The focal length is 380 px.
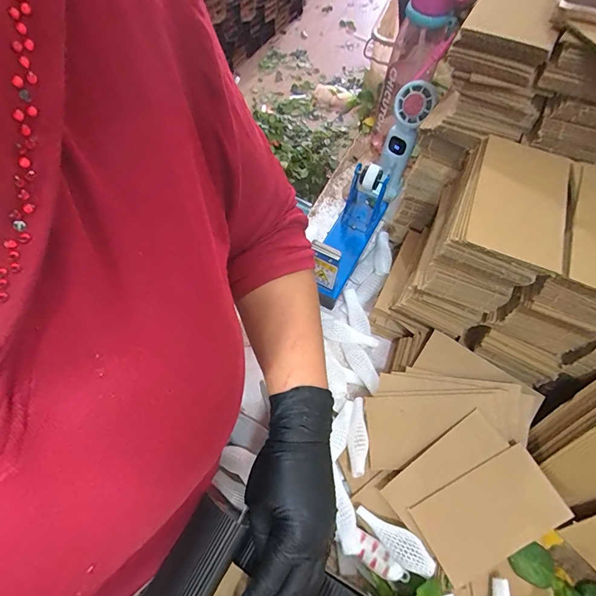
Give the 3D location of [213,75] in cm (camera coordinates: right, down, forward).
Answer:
(-4.3, -11.3, 19.1)

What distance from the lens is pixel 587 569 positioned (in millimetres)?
389

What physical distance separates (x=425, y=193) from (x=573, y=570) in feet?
1.505

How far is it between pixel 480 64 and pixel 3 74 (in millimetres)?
390

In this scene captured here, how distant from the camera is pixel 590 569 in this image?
0.388 meters

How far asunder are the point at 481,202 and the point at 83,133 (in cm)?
36.5

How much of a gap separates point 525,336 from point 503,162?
0.183 meters

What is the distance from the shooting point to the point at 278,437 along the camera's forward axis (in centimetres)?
29.7

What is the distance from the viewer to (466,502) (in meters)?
0.397

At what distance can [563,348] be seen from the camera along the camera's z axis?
0.395 m

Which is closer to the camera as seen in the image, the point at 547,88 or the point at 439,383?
the point at 547,88

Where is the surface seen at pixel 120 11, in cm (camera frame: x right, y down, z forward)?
(-7.0, -11.3, 14.8)

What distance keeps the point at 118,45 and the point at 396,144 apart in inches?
20.70

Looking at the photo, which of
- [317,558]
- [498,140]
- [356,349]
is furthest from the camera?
[356,349]

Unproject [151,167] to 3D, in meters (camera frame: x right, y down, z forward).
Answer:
(-0.065, -0.058, 0.166)

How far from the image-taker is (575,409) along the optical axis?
391 mm

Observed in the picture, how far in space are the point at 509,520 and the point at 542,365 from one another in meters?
0.165

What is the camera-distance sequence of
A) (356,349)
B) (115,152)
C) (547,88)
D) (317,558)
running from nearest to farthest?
(115,152)
(317,558)
(547,88)
(356,349)

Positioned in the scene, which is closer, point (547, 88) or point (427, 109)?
point (547, 88)

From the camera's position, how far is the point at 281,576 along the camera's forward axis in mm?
261

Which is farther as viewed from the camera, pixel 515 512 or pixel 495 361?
pixel 495 361

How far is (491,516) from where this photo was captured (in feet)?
1.276

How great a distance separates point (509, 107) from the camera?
1.258 ft
